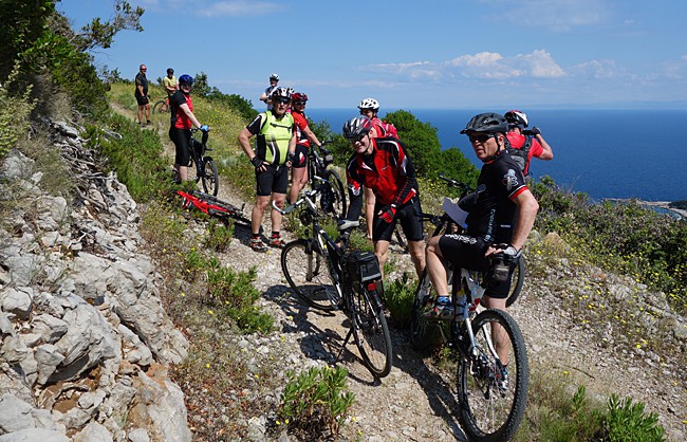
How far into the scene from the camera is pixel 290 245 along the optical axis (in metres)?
6.89

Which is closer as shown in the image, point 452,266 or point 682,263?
point 452,266

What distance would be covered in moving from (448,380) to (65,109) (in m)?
8.11

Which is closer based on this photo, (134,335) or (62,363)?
(62,363)

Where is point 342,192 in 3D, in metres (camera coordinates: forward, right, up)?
(10.35, -0.01, 0.64)

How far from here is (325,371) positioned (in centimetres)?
435

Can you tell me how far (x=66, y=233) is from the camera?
4715mm

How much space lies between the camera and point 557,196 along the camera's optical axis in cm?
1488

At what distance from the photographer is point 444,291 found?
16.3 feet

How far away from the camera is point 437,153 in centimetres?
3472

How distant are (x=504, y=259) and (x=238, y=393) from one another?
116 inches

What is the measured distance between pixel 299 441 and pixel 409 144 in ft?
100

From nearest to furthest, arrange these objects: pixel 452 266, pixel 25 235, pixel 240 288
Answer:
pixel 25 235
pixel 452 266
pixel 240 288

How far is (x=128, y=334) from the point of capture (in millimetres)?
4238

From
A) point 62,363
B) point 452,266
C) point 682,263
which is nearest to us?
point 62,363

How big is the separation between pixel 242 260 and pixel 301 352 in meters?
2.92

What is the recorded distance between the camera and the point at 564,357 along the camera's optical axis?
22.6 ft

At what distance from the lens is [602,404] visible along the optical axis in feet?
17.8

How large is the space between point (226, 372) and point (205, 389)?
1.16ft

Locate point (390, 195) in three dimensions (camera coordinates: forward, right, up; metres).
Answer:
(6.21, 0.64, 0.35)

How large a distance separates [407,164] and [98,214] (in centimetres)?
417

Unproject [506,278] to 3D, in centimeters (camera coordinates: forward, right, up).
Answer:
(441, 158, -56)

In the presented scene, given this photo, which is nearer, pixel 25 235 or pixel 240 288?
pixel 25 235
